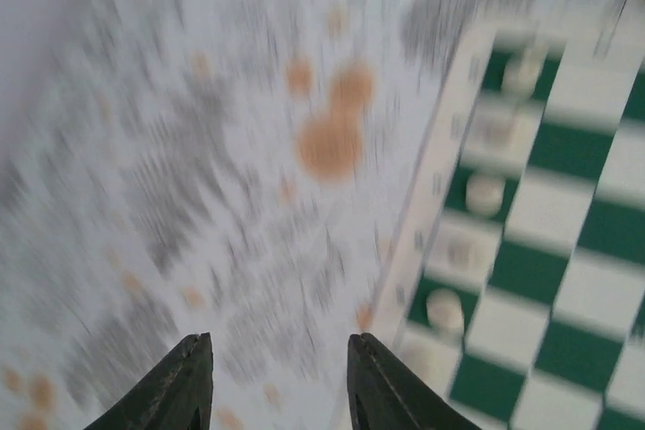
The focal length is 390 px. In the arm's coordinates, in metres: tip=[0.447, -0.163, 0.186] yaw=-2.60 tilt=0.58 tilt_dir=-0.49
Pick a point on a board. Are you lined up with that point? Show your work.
Board: at (597, 232)
Spot straight below the gripper: (361, 277)
Offset right in the image ≈ 0.133 m
Offset up in the image ≈ 0.029 m
Image right, in the arm's axes = (cos(yaw), sin(yaw)) = (cos(-2.60), sin(-2.60)) = (-0.857, -0.516)
Image up, in the arm's axes = (-sin(yaw), cos(yaw)) = (0.516, -0.857)
Move = offset right × image right + offset up × image up = 0.133 × (-0.857, -0.516) + 0.029 × (0.516, -0.857) = (-0.099, -0.093) m
New position = tip + move = (0.447, -0.163) + (-0.099, -0.093) = (0.348, -0.256) m
Distance to move = √((-0.099)² + (-0.093)²) = 0.136 m
Lined up (within 0.02 m)? 0.136 ≥ 0.02, so no
